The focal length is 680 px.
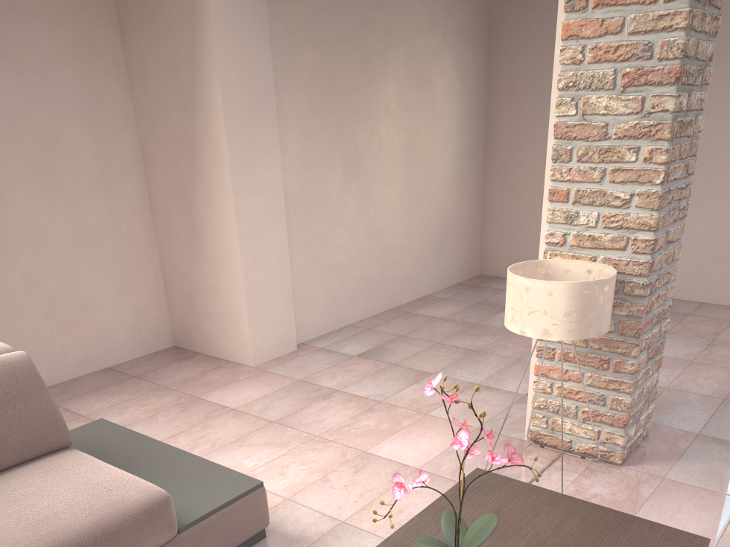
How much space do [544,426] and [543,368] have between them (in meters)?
0.27

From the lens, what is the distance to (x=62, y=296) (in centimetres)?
396

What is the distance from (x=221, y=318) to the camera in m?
4.19

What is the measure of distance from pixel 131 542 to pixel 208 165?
2535 millimetres

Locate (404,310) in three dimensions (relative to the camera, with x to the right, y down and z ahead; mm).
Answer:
(297, 281, 5234)

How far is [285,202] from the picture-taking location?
4.33m

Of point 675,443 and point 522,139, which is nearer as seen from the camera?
point 675,443

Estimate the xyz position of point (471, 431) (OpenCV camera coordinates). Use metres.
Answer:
(0.50, 0.73, 3.11)

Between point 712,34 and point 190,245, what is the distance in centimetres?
284

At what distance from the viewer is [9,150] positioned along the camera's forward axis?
12.2 ft

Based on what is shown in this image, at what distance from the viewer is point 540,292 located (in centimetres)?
238

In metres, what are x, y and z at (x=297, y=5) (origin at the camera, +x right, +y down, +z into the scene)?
(-0.37, -1.44, 4.29)

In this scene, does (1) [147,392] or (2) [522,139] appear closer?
(1) [147,392]

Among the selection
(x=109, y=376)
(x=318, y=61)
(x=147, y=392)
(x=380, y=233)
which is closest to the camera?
(x=147, y=392)

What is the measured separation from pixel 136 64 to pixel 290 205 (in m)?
1.09

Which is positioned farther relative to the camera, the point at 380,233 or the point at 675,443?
the point at 380,233

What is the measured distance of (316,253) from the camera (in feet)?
15.0

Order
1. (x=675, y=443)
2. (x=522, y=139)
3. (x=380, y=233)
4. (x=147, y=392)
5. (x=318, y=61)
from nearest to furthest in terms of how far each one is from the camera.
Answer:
(x=675, y=443) < (x=147, y=392) < (x=318, y=61) < (x=380, y=233) < (x=522, y=139)

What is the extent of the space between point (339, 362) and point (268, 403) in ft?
2.31

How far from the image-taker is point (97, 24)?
409 cm

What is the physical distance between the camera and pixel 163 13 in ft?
12.9

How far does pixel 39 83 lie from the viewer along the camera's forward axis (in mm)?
3848

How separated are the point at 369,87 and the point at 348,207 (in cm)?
75
